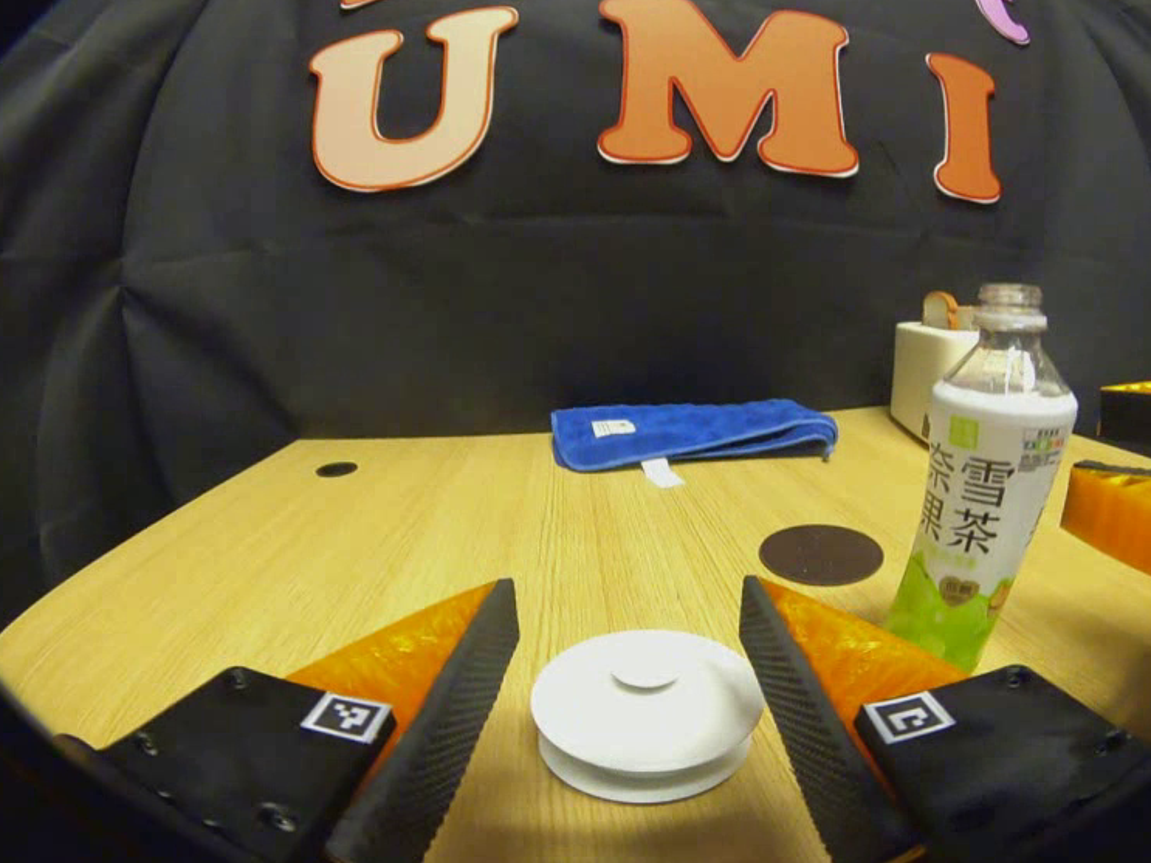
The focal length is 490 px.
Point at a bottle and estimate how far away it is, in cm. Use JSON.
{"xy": [1004, 402], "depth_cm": 12.6}
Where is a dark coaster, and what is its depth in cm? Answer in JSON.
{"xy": [812, 553], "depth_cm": 34.6}
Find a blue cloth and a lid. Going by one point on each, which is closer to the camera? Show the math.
Blue cloth: pixel (770, 425), depth ≈ 59.7 cm
Lid: pixel (646, 696), depth ≈ 13.6 cm
Compare the depths: 13.6 < 59.7
Closer: lid
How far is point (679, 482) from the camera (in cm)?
53.0
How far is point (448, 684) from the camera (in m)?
0.082
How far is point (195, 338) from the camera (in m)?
0.543
